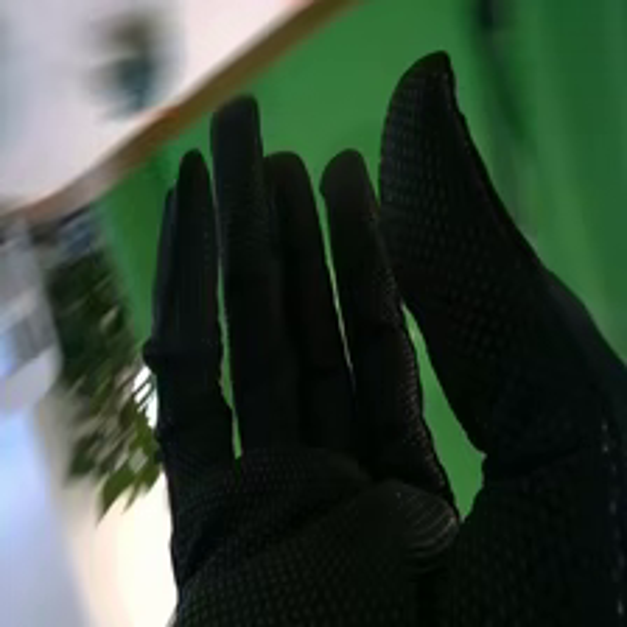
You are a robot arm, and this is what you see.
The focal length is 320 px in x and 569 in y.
Q: camera to the point at (48, 575) distance pls
Answer in centimetres. Roughly is fine. Spell it out.
A: two hundred thirty-one centimetres
Q: In this picture, how far from the camera is the point at (76, 564) (centimetres)? Roughly is fine. Spell it out.
A: two hundred thirty-six centimetres
Q: Out of the point at (258, 40) and the point at (40, 104), which one is the farther away?
A: the point at (258, 40)
Q: closest to cam between the point at (60, 561) and the point at (222, 37)?
A: the point at (222, 37)
